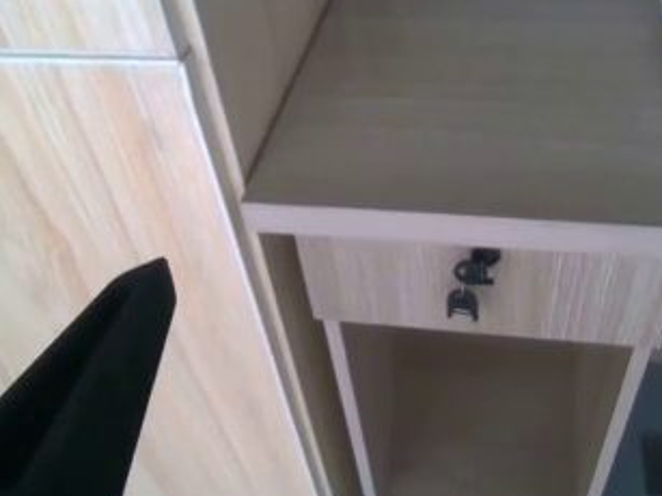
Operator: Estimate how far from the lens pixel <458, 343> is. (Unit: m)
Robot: Looks like 1.086 m.
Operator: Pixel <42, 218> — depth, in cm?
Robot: Its depth is about 58.4 cm.
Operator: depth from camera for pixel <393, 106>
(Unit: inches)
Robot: Maybe 23.0 in.
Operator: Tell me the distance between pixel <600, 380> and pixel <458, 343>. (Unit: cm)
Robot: About 34.4 cm.
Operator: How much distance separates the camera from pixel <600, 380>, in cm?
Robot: 75.7 cm, roughly.
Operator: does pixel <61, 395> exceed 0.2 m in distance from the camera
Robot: No
